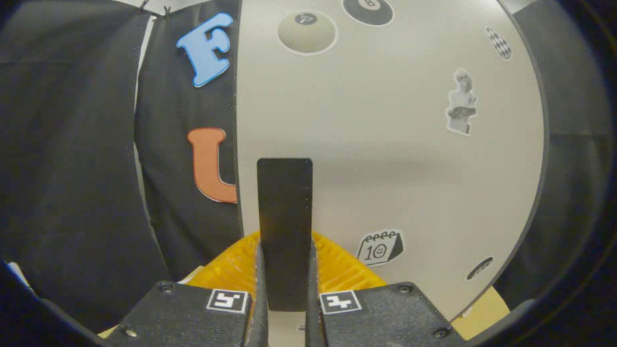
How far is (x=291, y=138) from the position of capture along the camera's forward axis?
156mm

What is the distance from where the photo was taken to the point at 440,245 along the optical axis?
18.1cm

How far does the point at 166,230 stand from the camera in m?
0.94

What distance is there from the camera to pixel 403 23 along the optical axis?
0.14 metres

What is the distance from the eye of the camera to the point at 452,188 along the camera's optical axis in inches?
6.63

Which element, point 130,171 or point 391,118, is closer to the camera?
point 391,118

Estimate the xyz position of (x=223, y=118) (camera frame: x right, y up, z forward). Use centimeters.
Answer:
(-34.0, 25.4, 81.6)

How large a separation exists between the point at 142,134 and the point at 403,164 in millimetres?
1132

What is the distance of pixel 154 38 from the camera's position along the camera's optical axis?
74.9 centimetres

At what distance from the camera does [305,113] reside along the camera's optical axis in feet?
0.50

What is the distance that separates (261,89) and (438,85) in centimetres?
14.7

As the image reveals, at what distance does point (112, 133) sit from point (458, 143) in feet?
3.77

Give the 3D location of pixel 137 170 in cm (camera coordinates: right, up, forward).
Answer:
(-83.4, -0.4, 85.0)

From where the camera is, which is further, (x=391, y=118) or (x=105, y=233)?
(x=105, y=233)

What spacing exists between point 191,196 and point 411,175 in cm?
95.6

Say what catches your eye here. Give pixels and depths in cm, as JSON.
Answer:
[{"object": "flat black handle", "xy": [285, 193], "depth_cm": 13.0}, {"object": "white shoe cabinet door", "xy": [386, 139], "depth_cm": 15.8}]

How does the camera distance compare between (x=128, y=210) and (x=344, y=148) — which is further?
(x=128, y=210)

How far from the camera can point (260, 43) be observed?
14.2cm
